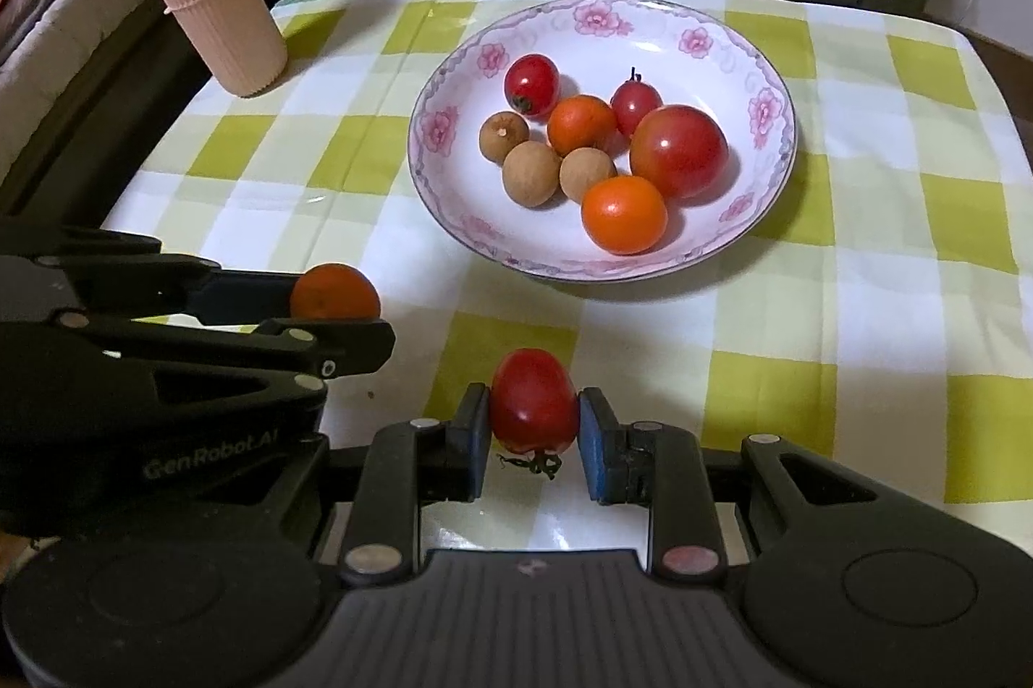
Prompt: Determine the physical width of the fruit at (677, 145). Reply in plain English.
Response: My estimate is 3.9cm.

Prompt: Can I get the width of the red cherry tomato at (532, 77)? Reply in plain English.
Response: That'd be about 2.7cm.

Prompt: Distance from the fruit at (677, 145) to the red cherry tomato at (532, 77)? Reply in plain English.
Response: About 8.9cm.

